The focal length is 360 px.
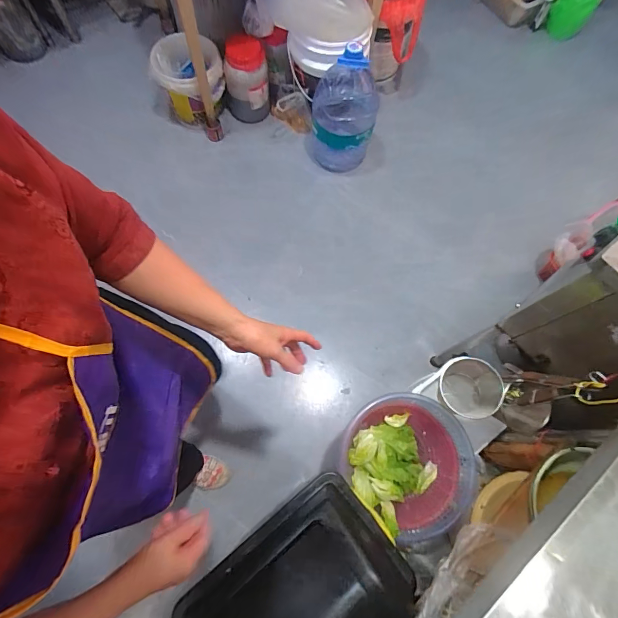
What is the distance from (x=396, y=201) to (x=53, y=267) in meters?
1.450

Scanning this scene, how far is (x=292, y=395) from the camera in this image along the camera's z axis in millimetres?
1237

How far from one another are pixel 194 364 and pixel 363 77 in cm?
120.0

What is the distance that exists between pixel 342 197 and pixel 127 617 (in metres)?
1.555

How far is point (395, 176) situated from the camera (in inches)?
61.73

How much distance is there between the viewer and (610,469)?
0.462 metres

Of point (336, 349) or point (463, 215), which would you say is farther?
point (463, 215)

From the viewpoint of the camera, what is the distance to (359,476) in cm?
91.5

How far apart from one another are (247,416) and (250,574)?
599 millimetres

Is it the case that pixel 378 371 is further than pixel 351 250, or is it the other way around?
pixel 351 250

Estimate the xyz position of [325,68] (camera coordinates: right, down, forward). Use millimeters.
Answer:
(64, -940, 1426)

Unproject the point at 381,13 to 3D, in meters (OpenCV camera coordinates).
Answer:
(0.288, -1.168, 1.443)

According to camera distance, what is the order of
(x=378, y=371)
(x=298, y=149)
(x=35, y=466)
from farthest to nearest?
(x=298, y=149) > (x=378, y=371) > (x=35, y=466)

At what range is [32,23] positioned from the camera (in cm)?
167.8

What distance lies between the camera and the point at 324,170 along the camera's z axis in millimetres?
1554

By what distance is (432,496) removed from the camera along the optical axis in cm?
90.7

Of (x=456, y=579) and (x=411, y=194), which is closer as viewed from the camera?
(x=456, y=579)

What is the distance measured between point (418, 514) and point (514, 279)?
103.2cm

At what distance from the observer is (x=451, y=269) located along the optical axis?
1493 mm

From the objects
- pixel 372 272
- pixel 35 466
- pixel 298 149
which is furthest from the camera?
pixel 298 149

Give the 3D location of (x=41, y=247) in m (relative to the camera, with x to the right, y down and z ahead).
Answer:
(-0.172, -0.039, 0.234)

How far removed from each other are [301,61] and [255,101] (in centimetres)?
25.2

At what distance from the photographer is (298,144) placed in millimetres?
1598
